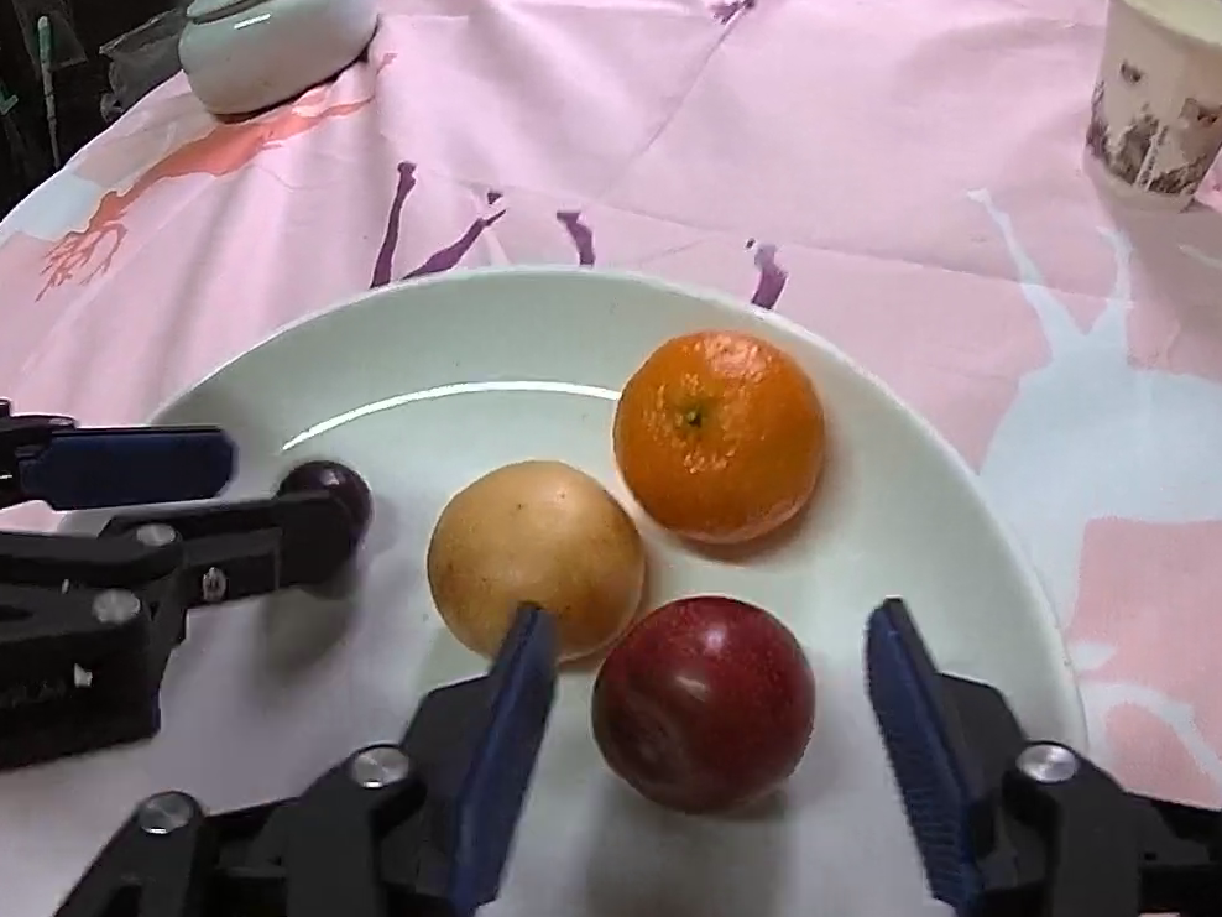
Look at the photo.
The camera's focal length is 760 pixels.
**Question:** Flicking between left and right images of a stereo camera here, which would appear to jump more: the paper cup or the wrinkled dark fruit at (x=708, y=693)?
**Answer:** the wrinkled dark fruit

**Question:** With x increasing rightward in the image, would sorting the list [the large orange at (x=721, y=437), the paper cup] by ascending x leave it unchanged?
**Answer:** yes

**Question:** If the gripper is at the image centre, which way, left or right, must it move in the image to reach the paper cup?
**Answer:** right

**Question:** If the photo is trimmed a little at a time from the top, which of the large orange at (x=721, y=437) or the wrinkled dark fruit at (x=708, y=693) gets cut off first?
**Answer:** the large orange

